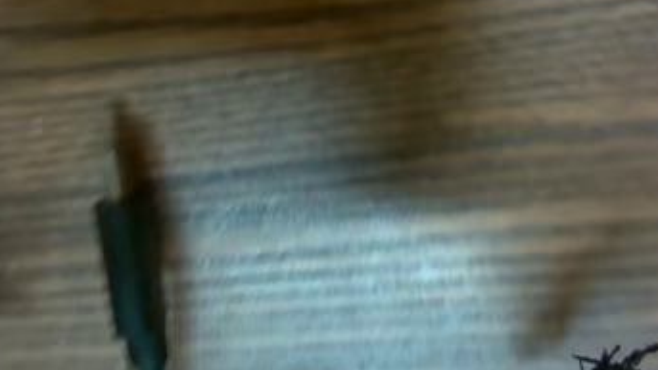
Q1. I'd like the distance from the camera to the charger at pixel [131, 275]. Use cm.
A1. 9.9 cm.

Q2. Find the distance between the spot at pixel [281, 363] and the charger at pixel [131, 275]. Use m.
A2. 0.034 m.

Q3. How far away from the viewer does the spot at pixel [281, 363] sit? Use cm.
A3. 11.5 cm.

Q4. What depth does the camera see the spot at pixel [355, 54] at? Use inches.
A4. 3.5 in.

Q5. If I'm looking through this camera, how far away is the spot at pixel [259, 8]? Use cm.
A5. 8.6 cm.

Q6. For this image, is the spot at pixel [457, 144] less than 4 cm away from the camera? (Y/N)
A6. N.

